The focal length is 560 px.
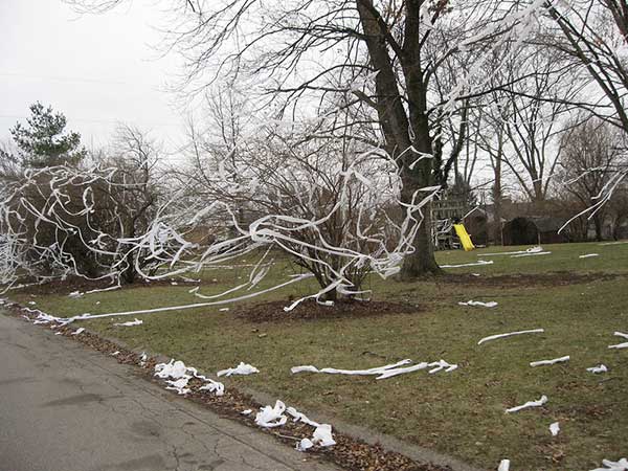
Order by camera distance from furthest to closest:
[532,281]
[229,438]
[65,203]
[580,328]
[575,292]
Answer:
[65,203] → [532,281] → [575,292] → [580,328] → [229,438]

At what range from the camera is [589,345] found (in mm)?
6047

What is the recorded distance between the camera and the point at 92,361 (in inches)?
304

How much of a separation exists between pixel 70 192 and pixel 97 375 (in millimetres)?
11579

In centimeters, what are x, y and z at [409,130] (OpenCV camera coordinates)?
(237, -261, 1395)

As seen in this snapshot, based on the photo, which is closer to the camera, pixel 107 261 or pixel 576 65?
pixel 576 65

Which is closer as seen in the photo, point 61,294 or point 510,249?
point 61,294

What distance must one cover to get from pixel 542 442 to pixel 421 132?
10.9 meters

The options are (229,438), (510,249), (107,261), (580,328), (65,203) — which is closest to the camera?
(229,438)

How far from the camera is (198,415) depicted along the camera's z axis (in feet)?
17.0

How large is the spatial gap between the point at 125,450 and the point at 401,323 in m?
4.89

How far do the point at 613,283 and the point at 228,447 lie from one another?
31.0 ft

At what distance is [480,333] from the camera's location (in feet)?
23.7

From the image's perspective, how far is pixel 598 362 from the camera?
17.7ft

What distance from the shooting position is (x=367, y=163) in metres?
9.98

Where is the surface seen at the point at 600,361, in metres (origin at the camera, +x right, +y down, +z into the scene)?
(2.77, 1.22, 5.43)

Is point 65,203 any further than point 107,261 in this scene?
No

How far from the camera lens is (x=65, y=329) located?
1066cm

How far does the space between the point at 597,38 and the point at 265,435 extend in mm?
8283

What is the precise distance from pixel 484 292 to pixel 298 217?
15.1ft

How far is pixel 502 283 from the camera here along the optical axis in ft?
41.6

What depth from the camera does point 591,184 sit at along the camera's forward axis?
28.4 meters

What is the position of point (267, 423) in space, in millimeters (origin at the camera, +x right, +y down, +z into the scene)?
(-396, 1597, 4781)
